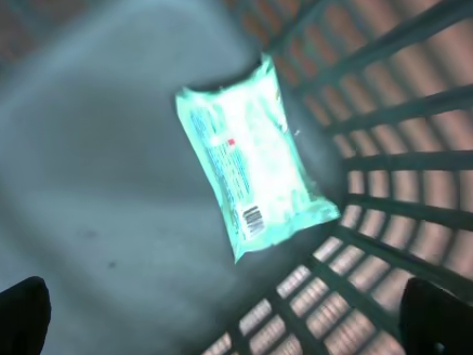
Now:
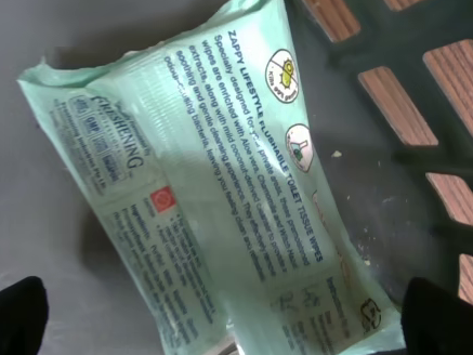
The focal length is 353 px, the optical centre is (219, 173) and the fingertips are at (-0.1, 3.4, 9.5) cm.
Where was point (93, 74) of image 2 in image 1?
[208, 93]
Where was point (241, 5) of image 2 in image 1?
[260, 74]
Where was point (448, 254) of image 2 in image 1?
[344, 174]
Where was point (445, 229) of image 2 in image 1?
[342, 162]
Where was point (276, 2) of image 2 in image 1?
[273, 74]
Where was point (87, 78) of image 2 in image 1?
[206, 94]
